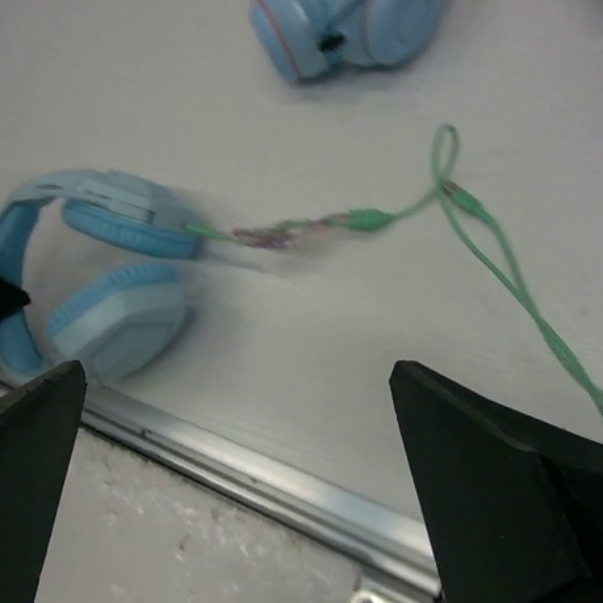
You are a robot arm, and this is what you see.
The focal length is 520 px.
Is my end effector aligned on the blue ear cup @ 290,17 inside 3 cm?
No.
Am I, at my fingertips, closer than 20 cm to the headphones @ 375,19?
No.
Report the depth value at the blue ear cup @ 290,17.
37.6 cm.
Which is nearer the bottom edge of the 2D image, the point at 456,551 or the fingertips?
The point at 456,551.
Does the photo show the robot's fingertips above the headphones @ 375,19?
No.
